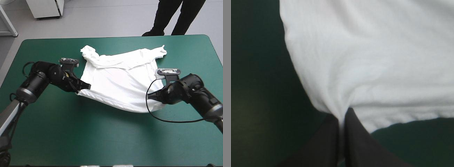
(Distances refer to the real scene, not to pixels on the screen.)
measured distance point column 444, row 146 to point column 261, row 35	32.7 centimeters
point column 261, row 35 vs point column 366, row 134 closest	Point column 366, row 134
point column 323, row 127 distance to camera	8.9 centimeters
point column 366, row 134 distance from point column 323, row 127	2.3 centimeters
